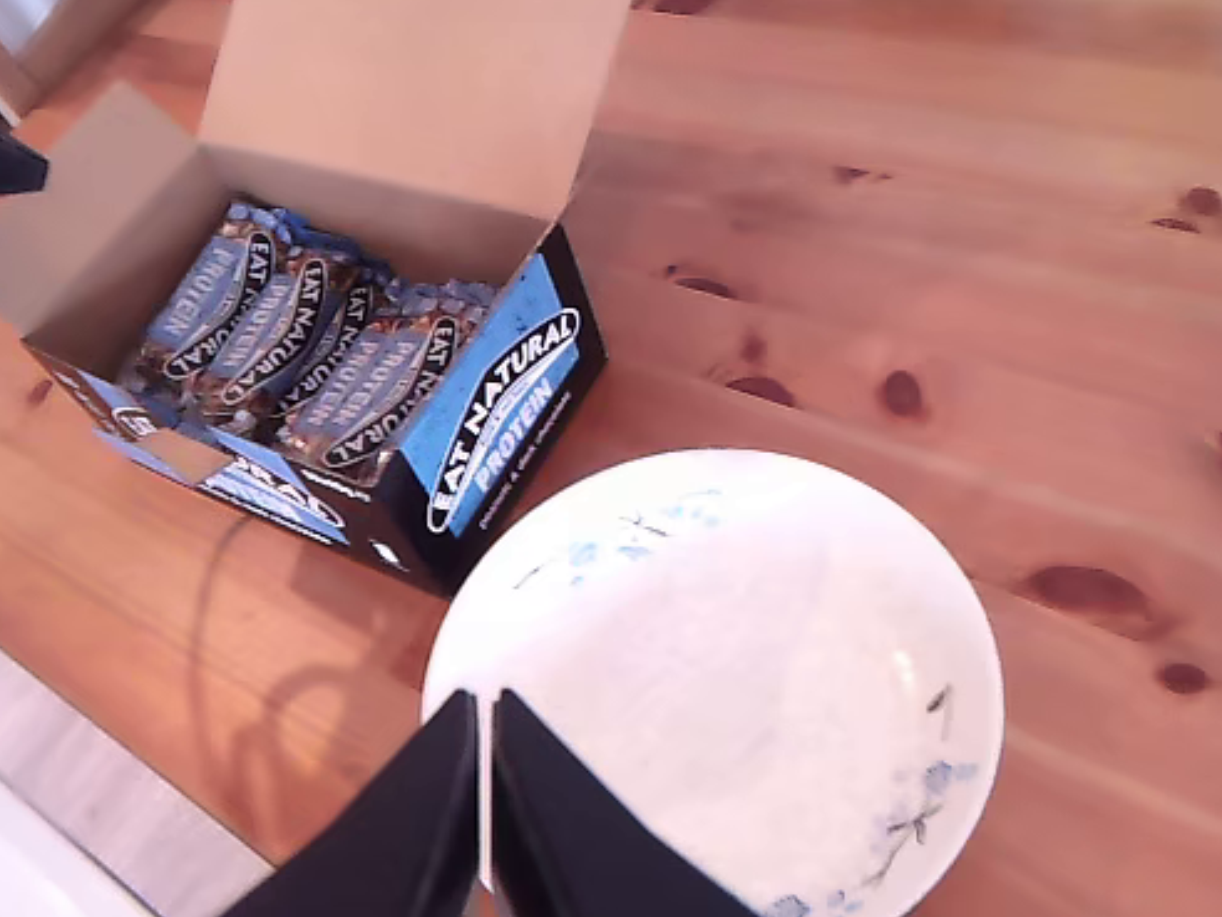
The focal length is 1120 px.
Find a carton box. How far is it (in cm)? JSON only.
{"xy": [418, 45], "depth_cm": 51.0}
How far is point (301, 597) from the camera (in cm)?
51.2
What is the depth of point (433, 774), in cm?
10.6
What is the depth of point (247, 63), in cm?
57.6
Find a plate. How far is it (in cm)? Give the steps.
Location: (751, 642)
Endpoints: (441, 630), (998, 746)
Size in the image = sqrt((998 - 441)^2 + (746 - 630)^2) = 569 px
Physical size ≈ 19.3 cm
Depth = focal length * physical size / size in the image = 1120 * 19.3 / 569 = 38.0 cm
